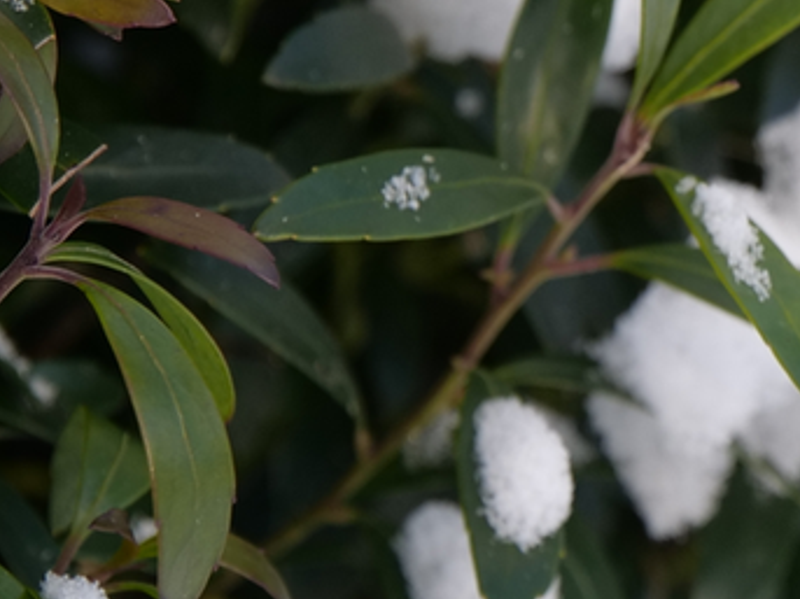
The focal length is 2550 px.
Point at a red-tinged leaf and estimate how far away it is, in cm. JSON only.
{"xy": [192, 231], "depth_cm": 41.1}
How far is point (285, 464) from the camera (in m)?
0.549
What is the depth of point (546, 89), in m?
0.481
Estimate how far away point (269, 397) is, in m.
0.541
